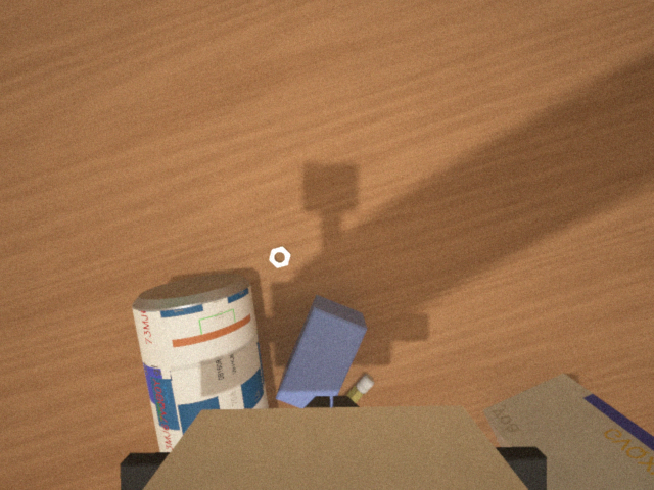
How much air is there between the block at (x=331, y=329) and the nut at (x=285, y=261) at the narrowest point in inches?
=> 1.2
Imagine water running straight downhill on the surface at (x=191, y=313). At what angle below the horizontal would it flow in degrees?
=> 21
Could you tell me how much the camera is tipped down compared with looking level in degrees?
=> 83
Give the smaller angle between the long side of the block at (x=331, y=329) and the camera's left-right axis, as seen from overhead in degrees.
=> 68
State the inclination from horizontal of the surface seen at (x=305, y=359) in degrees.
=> 0
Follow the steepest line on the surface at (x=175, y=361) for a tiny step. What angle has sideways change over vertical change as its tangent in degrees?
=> 89
